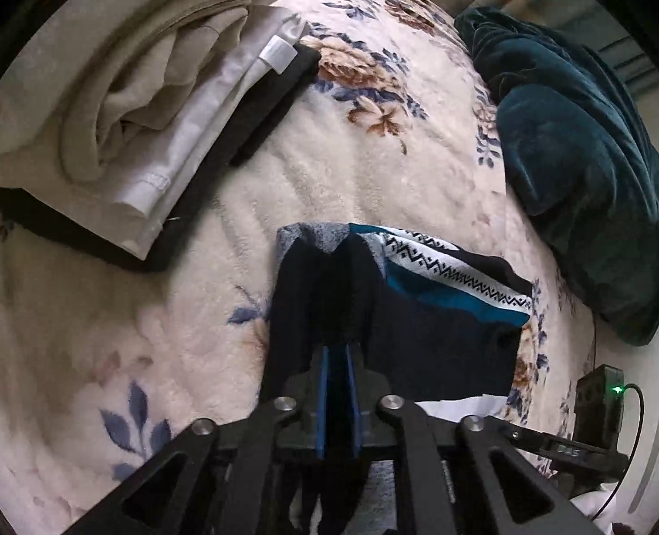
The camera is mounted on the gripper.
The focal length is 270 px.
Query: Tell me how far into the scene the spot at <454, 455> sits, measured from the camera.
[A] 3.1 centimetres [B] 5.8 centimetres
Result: B
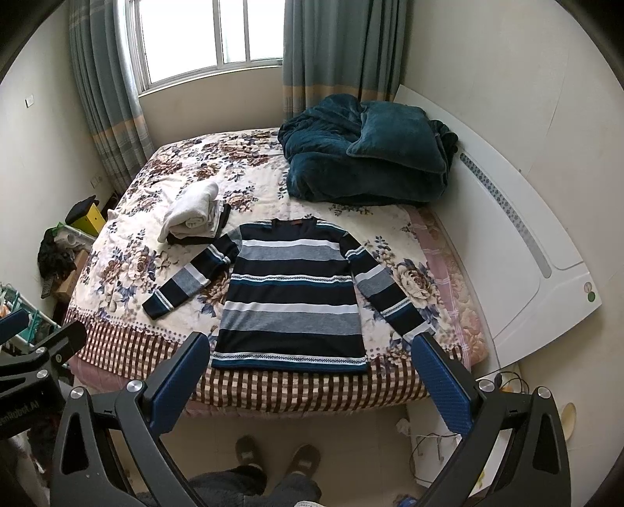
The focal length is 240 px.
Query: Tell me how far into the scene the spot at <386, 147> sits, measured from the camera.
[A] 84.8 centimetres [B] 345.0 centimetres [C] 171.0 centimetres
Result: A
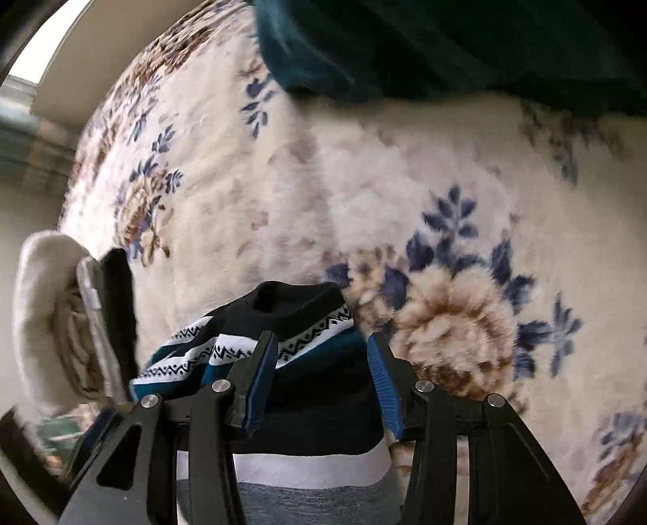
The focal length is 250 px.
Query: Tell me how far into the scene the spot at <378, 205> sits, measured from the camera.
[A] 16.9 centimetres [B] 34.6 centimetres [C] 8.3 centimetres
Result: A
